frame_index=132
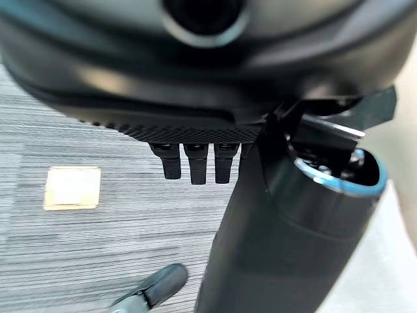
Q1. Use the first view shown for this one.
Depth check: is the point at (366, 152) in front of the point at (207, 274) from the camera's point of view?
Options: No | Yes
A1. Yes

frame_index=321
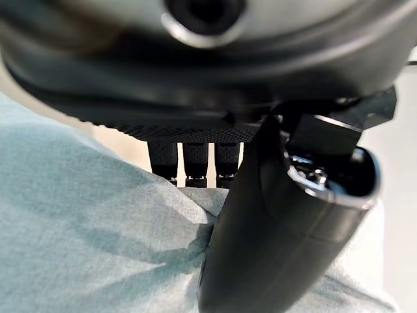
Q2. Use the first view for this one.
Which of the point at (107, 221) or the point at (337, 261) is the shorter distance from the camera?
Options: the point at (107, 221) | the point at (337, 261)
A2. the point at (337, 261)

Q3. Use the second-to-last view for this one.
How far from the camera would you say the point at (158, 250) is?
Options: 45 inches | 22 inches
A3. 22 inches

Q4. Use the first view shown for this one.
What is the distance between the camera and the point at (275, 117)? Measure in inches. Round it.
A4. 3 inches

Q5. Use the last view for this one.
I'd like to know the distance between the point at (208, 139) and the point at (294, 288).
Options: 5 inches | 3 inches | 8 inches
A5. 3 inches

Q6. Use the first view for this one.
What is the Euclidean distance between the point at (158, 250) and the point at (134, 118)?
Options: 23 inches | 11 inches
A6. 23 inches

